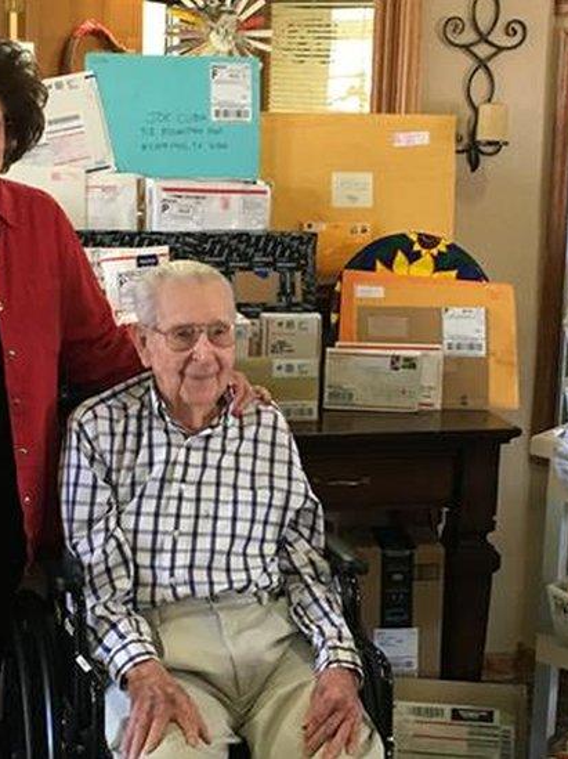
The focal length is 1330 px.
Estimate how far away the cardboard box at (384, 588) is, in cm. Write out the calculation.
Edges: (408, 527), (407, 676)
Real size: about 30.1 cm
Apparent size = sqrt((408 - 407)^2 + (676 - 527)^2) = 149 px
Depth = focal length * real size / apparent size = 1330 * 30.1 / 149 = 268.7 cm
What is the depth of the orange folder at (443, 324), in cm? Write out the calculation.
Edges: (338, 339), (517, 339)
Real size: about 35.9 cm
Apparent size = 517 - 338 = 179 px
Depth = focal length * real size / apparent size = 1330 * 35.9 / 179 = 266.7 cm
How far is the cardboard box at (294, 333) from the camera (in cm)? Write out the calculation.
Edges: (261, 334), (322, 334)
Real size: about 11.5 cm
Apparent size = 322 - 261 = 61 px
Depth = focal length * real size / apparent size = 1330 * 11.5 / 61 = 250.7 cm
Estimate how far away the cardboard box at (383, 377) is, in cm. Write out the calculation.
Edges: (323, 376), (442, 380)
Real size: about 23.3 cm
Apparent size = sqrt((442 - 323)^2 + (380 - 376)^2) = 119 px
Depth = focal length * real size / apparent size = 1330 * 23.3 / 119 = 260.4 cm
